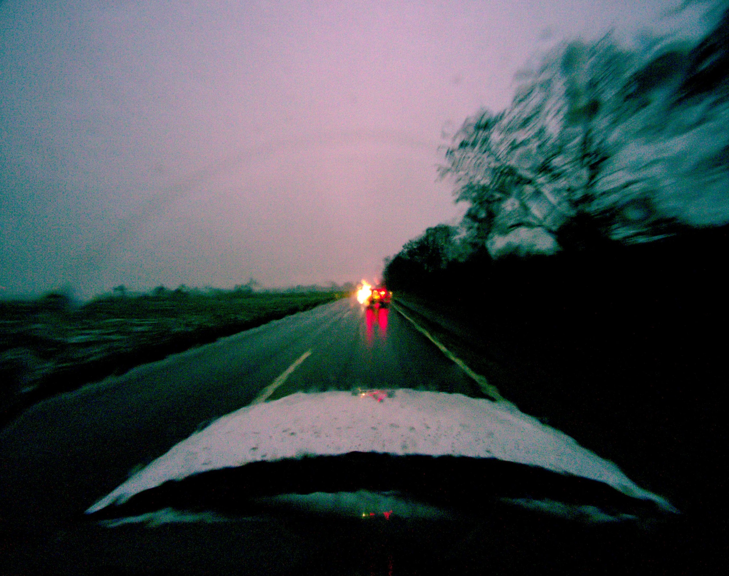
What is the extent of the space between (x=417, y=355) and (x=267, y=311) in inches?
1204

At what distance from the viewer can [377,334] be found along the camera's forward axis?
71.0ft

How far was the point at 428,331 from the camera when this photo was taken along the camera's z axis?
895cm

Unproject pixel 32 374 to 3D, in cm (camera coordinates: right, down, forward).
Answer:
(-1142, 294, 923)

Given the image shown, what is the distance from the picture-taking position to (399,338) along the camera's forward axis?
8.22 m

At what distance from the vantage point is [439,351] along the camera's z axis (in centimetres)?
701

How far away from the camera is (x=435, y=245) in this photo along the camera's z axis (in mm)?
38911

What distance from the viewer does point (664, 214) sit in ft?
30.5

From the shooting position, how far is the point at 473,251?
20011 mm

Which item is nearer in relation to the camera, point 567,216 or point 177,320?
point 567,216

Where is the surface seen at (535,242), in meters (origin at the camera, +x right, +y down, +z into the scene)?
(11.09, -2.93, 18.24)

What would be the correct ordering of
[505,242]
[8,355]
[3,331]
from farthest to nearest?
1. [3,331]
2. [505,242]
3. [8,355]

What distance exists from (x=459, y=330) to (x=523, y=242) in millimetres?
11484

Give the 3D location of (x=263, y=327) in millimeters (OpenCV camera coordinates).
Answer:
(-4771, 1809, 12223)

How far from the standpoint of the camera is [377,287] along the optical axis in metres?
21.9

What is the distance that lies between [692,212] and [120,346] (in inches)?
926

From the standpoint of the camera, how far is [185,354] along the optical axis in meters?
7.27

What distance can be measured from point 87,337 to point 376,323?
19.2 meters

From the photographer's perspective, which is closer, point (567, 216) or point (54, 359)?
point (54, 359)

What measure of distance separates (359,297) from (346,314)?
6225 millimetres

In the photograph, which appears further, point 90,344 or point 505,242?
point 505,242

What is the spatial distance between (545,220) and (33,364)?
24.5 meters

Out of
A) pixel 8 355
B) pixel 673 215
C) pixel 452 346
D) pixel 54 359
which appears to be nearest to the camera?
pixel 452 346
